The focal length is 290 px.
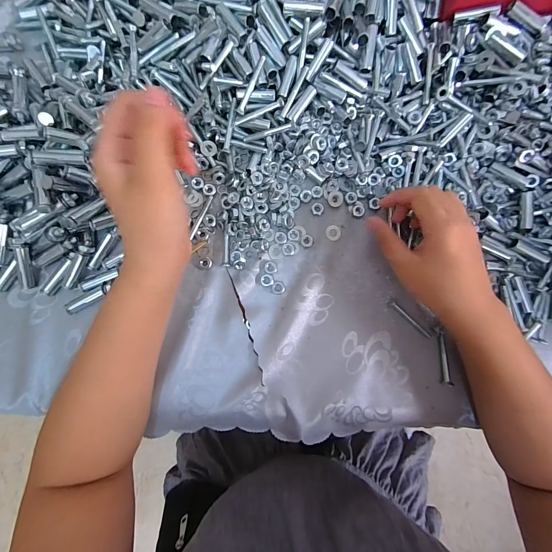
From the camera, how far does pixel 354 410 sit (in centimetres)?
29.7

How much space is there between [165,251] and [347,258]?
19.1 centimetres

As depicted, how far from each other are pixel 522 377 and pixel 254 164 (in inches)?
12.45

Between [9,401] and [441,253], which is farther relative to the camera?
[9,401]

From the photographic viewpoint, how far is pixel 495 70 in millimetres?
289

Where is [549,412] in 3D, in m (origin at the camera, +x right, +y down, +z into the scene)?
(0.237, 0.118, 0.248)

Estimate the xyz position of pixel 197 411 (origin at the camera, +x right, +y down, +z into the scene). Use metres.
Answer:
(-0.080, 0.137, 0.292)

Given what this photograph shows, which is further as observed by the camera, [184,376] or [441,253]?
[184,376]

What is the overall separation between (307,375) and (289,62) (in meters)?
0.316

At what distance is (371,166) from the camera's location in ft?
1.036

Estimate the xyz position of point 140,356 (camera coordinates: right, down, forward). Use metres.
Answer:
(-0.112, 0.067, 0.238)

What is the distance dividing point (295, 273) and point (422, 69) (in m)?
0.250

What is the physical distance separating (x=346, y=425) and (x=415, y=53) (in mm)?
393

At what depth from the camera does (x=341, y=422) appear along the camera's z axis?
0.300 metres

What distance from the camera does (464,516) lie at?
98.2 centimetres

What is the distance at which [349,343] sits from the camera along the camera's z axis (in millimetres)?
301

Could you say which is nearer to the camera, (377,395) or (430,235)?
(430,235)

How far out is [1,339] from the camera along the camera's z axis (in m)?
0.289

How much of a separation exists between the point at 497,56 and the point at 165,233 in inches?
14.42

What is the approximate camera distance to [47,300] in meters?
0.293

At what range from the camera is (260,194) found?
295 mm
